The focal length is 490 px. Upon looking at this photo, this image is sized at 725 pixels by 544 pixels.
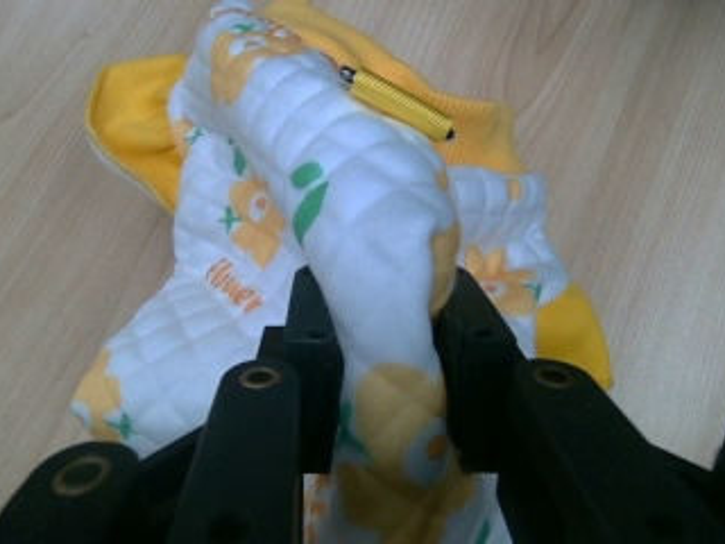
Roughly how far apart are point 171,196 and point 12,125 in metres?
0.129

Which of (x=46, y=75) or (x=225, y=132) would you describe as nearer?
(x=225, y=132)

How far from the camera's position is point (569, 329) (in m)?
0.141

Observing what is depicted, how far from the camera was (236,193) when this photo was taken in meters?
0.140

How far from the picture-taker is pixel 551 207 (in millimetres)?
229

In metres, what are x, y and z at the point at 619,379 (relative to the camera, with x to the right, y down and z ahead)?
(0.109, 0.046, 0.217)

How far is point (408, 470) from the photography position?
0.079 meters

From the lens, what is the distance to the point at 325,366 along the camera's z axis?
7.7 centimetres

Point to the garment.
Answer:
[347,216]

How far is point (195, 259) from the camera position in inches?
5.59

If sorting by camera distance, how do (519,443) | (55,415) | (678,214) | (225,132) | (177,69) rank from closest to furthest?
(519,443) < (225,132) < (177,69) < (55,415) < (678,214)

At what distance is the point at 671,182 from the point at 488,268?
0.147 meters

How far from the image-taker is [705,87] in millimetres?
242

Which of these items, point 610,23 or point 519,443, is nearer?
point 519,443

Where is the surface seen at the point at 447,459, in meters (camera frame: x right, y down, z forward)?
(0.014, 0.031, 0.083)

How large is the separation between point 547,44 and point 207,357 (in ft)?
0.741

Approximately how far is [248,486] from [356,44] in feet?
0.384

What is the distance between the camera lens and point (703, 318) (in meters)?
0.223
